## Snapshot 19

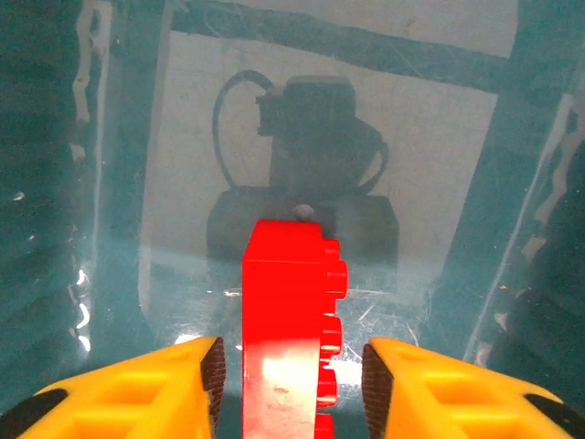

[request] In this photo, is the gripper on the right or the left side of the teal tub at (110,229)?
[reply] Right
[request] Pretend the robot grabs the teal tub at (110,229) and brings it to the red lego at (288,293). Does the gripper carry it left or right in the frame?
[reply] Right
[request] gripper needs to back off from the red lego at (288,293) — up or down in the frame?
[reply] Down
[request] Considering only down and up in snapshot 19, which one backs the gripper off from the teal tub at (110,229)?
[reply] Down
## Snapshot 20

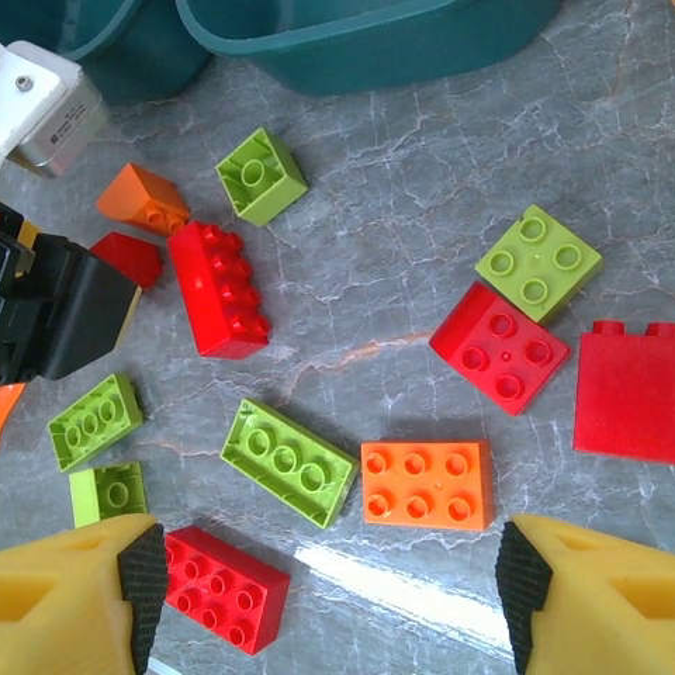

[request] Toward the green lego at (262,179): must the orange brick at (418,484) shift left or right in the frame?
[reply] Left
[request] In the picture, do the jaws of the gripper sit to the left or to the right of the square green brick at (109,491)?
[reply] Right
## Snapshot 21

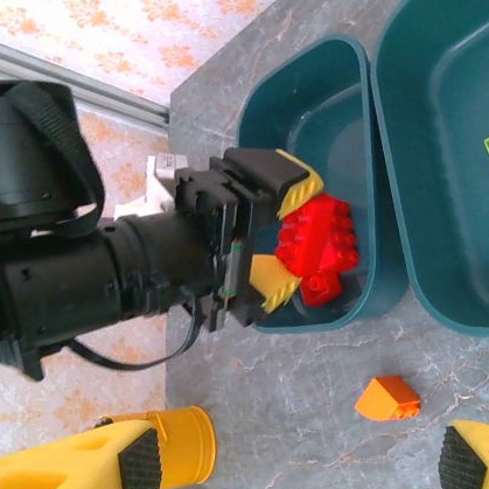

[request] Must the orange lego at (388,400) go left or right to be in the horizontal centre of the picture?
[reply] Left
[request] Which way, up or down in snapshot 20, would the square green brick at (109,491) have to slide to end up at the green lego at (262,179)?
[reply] Up
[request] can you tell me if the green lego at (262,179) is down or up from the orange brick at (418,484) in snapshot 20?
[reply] Up
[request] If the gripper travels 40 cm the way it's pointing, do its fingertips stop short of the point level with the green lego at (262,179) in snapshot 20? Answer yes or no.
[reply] No
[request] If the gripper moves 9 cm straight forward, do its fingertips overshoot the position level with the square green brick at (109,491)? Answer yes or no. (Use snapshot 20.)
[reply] No
